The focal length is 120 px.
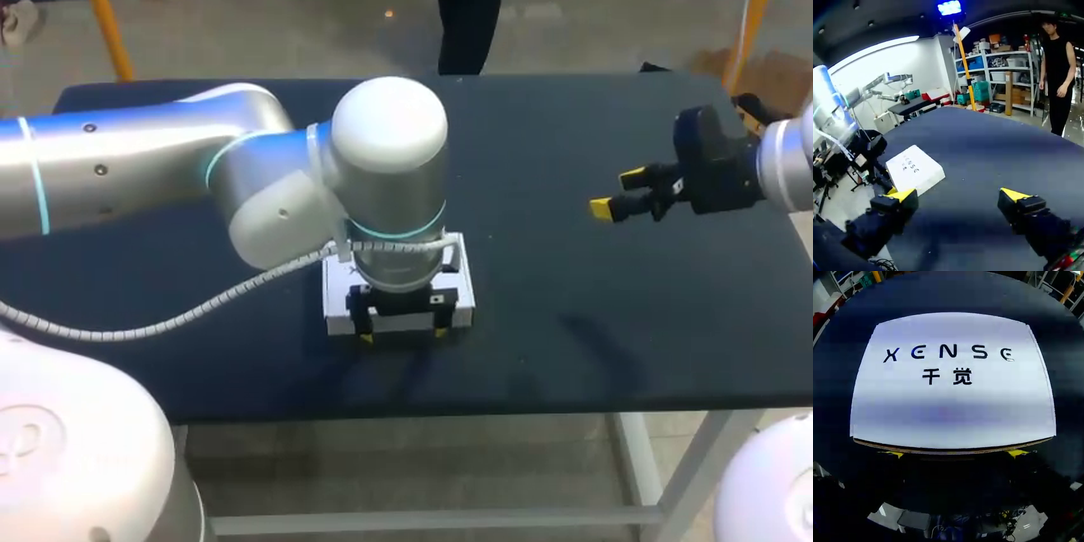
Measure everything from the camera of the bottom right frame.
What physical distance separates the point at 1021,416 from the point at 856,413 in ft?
0.443

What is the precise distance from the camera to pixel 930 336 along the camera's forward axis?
0.091 m

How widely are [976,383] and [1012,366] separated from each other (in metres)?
0.037

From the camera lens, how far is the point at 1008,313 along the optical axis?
15.1cm

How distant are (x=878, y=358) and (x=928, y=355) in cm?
4.9

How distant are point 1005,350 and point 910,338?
0.282 ft

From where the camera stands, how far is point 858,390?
86 mm

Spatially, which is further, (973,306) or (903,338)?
(973,306)

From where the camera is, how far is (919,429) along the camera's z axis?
3.04 inches

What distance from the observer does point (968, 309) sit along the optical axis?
0.153 metres

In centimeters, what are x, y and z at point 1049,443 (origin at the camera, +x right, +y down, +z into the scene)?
(13.5, 5.2, 11.2)

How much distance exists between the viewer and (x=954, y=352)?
87mm

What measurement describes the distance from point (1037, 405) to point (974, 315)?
108 mm

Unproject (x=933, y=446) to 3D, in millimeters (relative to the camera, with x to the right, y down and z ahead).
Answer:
(-10, 26, 75)

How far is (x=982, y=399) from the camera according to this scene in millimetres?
80

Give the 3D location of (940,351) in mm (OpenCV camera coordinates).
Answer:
(-7, -44, 88)

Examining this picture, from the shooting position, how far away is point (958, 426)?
0.254ft

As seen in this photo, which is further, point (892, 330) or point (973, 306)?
point (973, 306)

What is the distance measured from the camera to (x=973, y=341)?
0.293ft

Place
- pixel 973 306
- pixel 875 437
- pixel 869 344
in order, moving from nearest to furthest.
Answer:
pixel 875 437 < pixel 869 344 < pixel 973 306

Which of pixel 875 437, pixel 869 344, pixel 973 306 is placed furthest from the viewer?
pixel 973 306

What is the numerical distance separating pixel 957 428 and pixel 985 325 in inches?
3.97
